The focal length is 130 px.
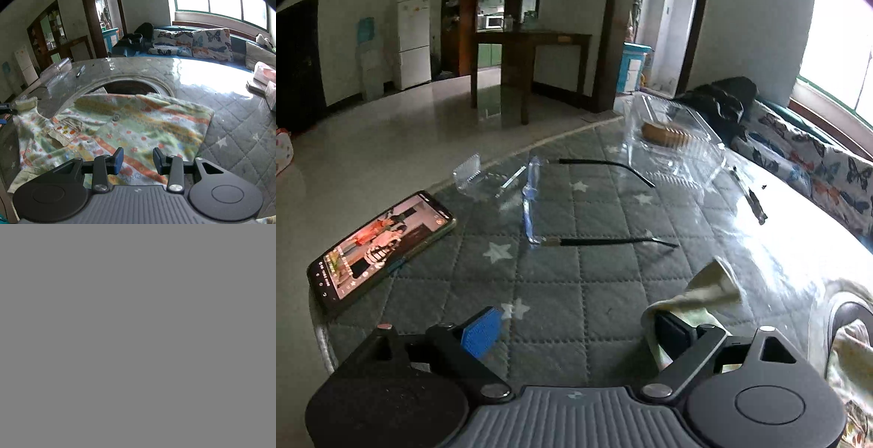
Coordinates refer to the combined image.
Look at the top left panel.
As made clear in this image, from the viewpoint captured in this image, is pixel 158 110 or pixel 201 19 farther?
pixel 201 19

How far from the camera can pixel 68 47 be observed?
87.58 inches

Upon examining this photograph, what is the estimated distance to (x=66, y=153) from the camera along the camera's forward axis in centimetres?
18.9

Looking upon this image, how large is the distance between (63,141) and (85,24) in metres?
2.854

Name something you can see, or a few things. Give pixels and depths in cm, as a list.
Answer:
- grey quilted table (232, 134): 18.8 cm
- cushioned sofa (193, 43): 139.7 cm
- small shirt (120, 124): 24.6 cm

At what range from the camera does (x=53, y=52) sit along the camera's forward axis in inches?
92.68

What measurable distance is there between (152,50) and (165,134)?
1.655m

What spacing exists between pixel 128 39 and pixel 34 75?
3.764m

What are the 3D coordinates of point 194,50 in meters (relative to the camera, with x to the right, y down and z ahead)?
(0.752, -0.912, 1.402)

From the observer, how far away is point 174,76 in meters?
0.362

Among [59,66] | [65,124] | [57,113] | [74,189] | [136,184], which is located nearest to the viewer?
[74,189]

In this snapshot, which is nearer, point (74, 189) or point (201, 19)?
point (74, 189)

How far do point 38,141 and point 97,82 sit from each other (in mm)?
268

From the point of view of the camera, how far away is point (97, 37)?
2.246m

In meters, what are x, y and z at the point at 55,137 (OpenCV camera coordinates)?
(-0.173, 0.039, 0.228)

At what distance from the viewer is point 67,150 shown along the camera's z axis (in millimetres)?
194

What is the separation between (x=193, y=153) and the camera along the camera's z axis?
17.3cm

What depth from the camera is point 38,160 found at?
17.7 centimetres
